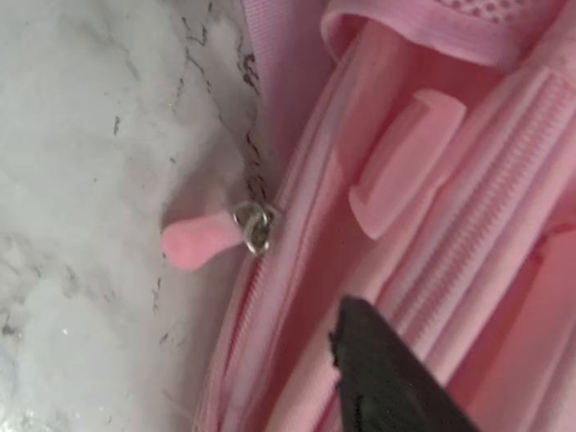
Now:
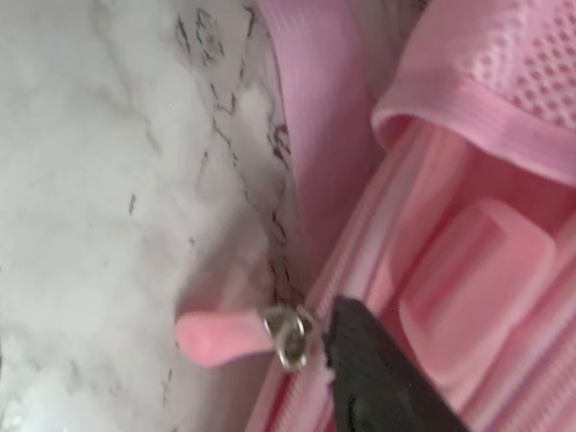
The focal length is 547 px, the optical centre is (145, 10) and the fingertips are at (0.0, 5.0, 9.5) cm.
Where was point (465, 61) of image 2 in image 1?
out of view
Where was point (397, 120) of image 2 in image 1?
[341, 28]
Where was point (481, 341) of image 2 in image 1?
[405, 196]
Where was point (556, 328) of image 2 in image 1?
[474, 183]
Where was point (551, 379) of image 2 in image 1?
[471, 227]
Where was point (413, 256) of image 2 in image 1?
[363, 151]
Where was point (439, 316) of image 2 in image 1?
[375, 187]
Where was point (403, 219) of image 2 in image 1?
[347, 111]
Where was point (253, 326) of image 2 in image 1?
[225, 223]
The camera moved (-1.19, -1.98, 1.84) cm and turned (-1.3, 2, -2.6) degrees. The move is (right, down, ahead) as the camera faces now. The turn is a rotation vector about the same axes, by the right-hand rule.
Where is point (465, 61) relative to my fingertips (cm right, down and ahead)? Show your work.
Match in image 1: out of view, so can't triangulate
Depth ≈ 10.7 cm
Right of the camera = (x - centre x) · depth / focal length = (465 - 145) · 10.7 / 547 = 6.3 cm
Down from the camera = (y - centre y) · depth / focal length = (61 - 10) · 10.7 / 547 = 1.0 cm
From the fingertips = (right, down, depth) - fingertips = (6.3, 1.0, 10.7) - (0.0, 5.0, 9.5) = (6.3, -4.0, 1.2) cm
Between the fingers? no
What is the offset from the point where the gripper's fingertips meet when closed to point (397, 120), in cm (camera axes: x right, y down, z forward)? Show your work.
Match in image 1: (341, 28)
Lens distortion: small
With the camera's turn undone = (341, 28) rotated by (1.3, -2, 2.6) degrees = (319, 24)
Shift in y = 24 - 120 = -96 px
Pixels from centre = 24 - 10 = 14 px
Depth = (focal length · move down - pixels from centre · move ahead) / shift = (547 · (-1.98) - 14 · 1.84) / (-96) = (-1083.06 - 25.76) / (-96) = -1108.82 / (-96) = 11.6 cm
Right of the camera = (x - centre x) · depth / focal length = (397 - 145) · 11.6 / 547 = 5.3 cm
Down from the camera = (y - centre y) · depth / focal length = (120 - 10) · 11.6 / 547 = 2.3 cm
From the fingertips = (right, down, depth) - fingertips = (5.3, 2.3, 11.6) - (0.0, 5.0, 9.5) = (5.3, -2.7, 2.1) cm
Between the fingers? no
